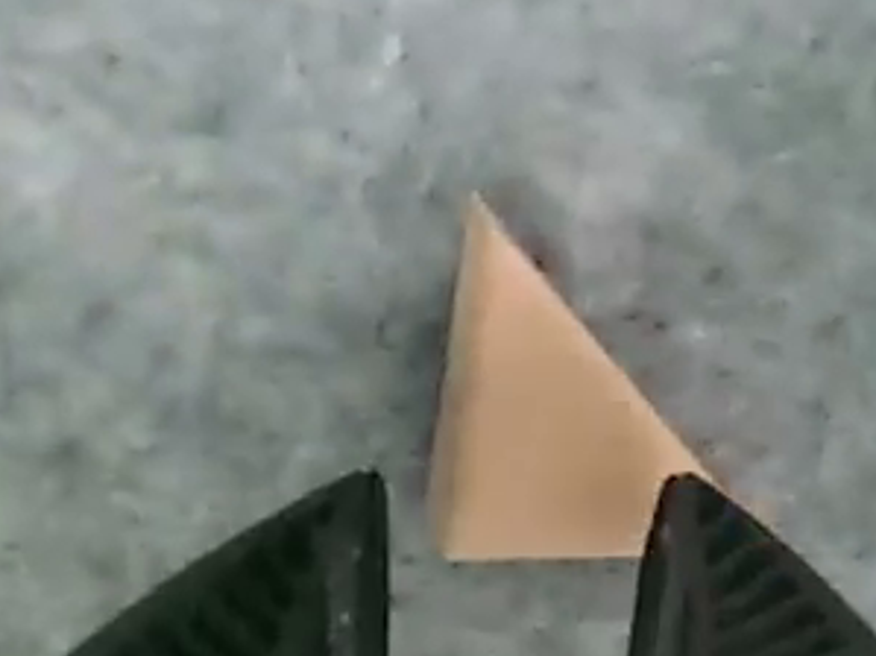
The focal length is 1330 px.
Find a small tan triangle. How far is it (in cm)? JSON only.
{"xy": [517, 437], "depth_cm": 12.6}
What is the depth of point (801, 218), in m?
0.134
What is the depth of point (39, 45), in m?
0.113
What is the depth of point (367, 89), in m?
0.120
